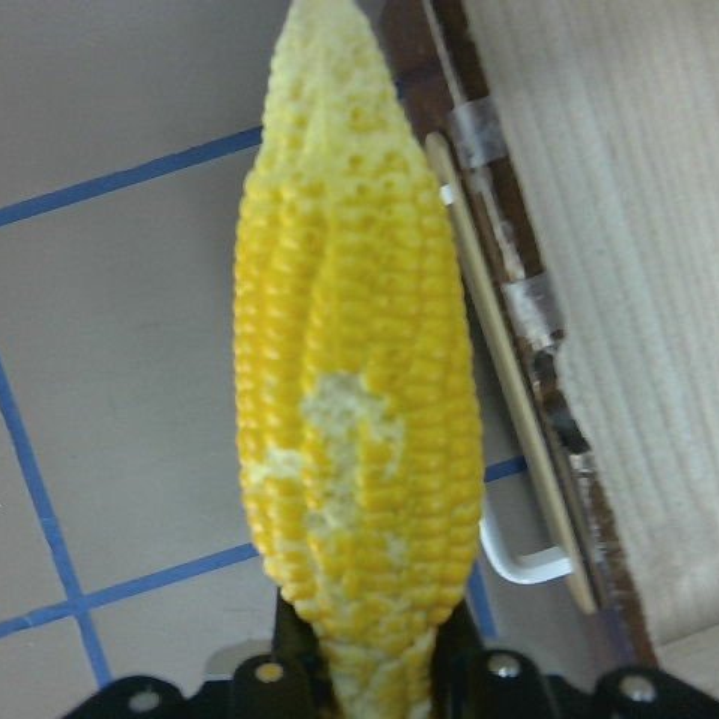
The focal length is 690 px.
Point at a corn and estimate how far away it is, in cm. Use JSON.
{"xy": [352, 345], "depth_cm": 11.5}
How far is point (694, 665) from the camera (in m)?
0.34
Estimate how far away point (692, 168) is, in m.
0.31
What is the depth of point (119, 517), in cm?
43.4
